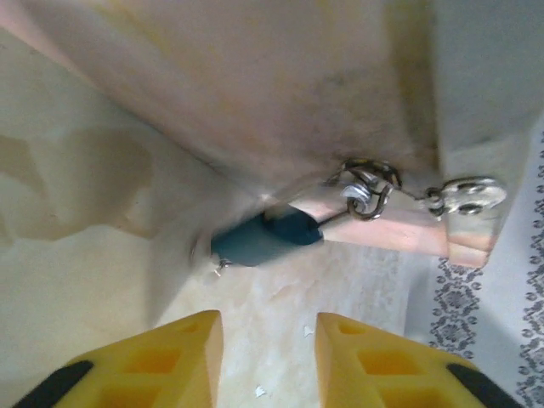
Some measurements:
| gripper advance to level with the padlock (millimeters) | 8 |
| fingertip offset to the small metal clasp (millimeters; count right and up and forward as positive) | [41, 43, -5] |
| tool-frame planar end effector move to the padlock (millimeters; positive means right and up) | [0, 25] |
